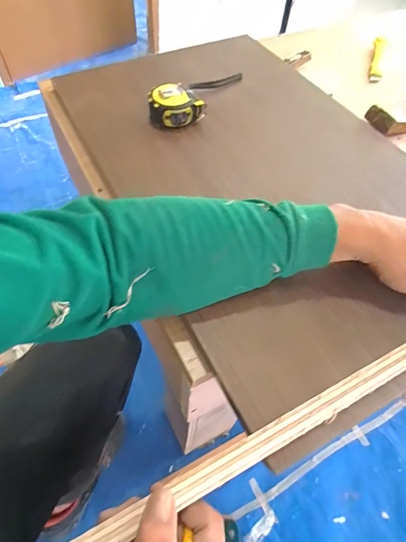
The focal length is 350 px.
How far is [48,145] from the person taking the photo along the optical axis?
1501mm

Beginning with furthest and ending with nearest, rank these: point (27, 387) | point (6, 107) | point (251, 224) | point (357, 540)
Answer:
point (6, 107)
point (357, 540)
point (27, 387)
point (251, 224)

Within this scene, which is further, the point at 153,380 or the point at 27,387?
the point at 153,380

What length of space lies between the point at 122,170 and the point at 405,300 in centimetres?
41.8

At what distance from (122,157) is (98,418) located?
1.308 ft

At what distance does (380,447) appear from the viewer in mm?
885

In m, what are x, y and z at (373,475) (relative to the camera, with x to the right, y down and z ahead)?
(0.412, 0.497, 0.845)

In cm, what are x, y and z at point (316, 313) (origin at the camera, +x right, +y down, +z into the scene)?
(11.2, 4.3, 34.8)

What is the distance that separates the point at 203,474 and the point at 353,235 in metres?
0.237

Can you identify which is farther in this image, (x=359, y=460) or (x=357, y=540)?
(x=359, y=460)

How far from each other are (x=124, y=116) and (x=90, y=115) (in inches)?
2.24

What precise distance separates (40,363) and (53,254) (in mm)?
323

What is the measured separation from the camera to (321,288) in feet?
1.204

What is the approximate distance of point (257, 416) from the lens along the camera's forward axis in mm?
285

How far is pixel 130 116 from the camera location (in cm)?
51.8

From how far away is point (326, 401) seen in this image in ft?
0.954

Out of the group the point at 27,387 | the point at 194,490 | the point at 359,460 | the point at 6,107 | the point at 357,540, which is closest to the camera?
the point at 194,490

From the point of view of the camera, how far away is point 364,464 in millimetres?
858

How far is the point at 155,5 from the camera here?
7.066 ft

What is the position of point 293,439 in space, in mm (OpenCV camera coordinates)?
(73, 136, 279)

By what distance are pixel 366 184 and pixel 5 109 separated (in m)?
1.764

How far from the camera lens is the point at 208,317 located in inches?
13.39

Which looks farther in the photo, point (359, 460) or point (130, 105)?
point (359, 460)
